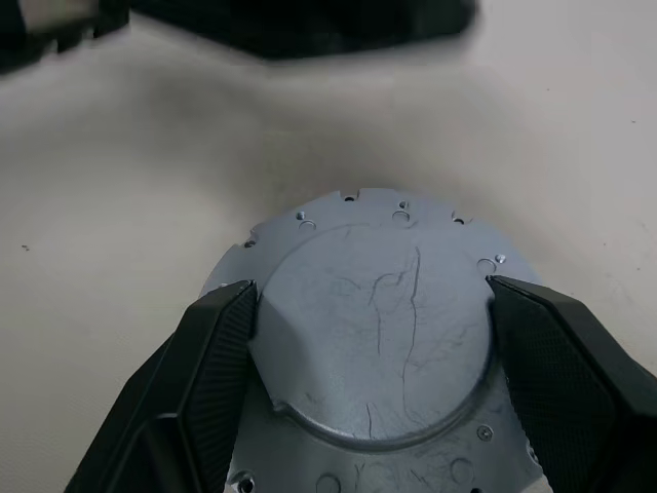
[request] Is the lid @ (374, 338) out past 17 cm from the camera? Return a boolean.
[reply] False
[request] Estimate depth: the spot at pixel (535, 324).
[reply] 7.8 cm.
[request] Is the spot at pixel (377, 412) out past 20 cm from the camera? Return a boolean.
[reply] False
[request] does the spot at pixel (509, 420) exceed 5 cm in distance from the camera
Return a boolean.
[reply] True
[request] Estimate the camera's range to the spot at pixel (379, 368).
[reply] 8.8 cm.
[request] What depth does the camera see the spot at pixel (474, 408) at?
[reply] 8.5 cm.
